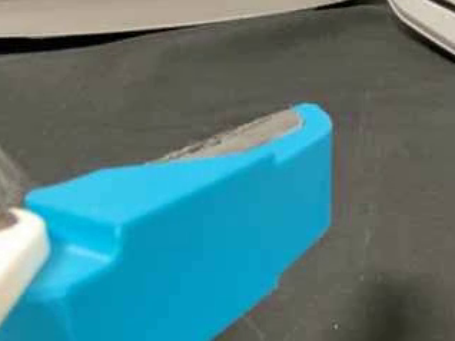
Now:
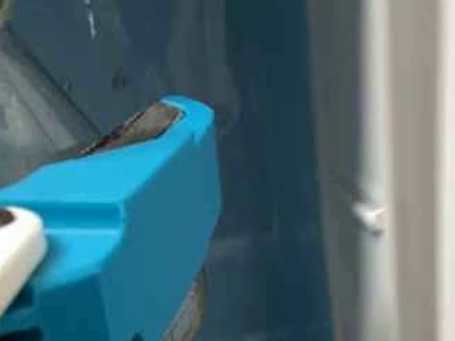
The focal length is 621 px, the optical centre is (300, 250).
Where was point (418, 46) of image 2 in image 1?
out of view
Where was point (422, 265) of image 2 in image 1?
out of view
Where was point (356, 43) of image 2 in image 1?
out of view
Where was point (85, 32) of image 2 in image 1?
out of view
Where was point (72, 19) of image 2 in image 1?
out of view
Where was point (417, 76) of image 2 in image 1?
out of view
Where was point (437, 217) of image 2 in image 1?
out of view
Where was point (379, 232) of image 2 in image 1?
out of view
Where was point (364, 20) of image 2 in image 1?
out of view
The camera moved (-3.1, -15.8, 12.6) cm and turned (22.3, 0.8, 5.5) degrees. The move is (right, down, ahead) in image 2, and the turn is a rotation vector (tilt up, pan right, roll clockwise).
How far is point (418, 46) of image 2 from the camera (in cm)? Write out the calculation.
Same point in image 1: out of view, so can't triangulate
Estimated depth ≈ 17.9 cm
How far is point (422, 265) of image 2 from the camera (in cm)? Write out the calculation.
Same point in image 1: out of view, so can't triangulate
Estimated depth ≈ 20.2 cm
